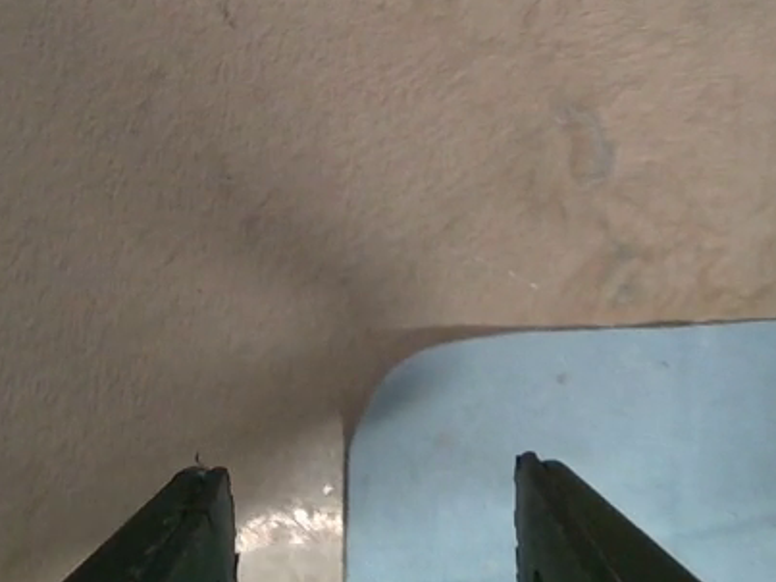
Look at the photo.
Query: Is the gripper's aim off the light-blue cloth at (753,442) by no more than 2 inches?
Result: nope
Query: How far forward until the jaws are level with the light-blue cloth at (753,442)? Reply in plain English.
Result: I'd say 1.7 inches.
